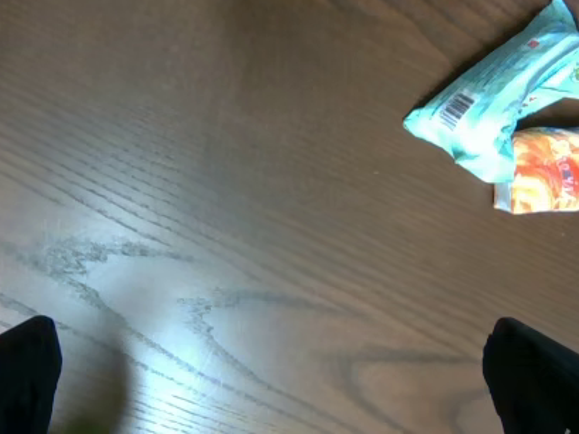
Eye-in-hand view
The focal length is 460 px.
the green packet @ (517,85) forward offset from the gripper tips along the gripper's pointing direction = 7.6 in
jaw tips to the orange packet @ (561,168) forward along the tool axis = 7.6 in
end effector lateral offset to the orange packet @ (561,168) = right by 7.3 in
required lateral move for the green packet @ (517,85) = right
